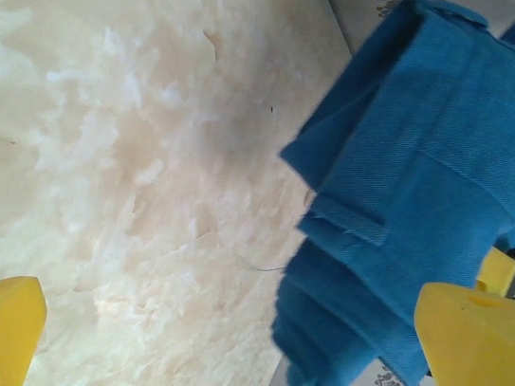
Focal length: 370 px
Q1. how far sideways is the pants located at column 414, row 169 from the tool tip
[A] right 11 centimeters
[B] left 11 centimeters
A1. A

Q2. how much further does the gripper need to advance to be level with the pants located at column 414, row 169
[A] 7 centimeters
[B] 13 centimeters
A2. B

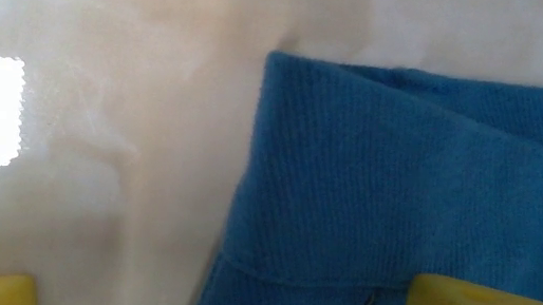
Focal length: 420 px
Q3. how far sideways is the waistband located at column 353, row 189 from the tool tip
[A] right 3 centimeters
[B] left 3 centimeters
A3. A

